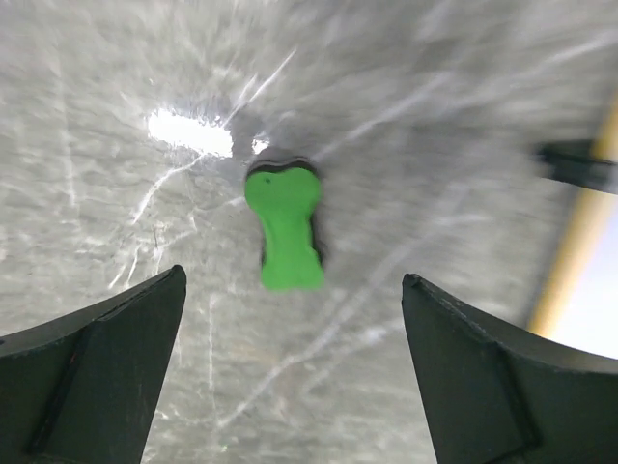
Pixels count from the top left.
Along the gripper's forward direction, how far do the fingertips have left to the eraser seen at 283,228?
0.045 m

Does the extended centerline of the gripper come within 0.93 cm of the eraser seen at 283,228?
no

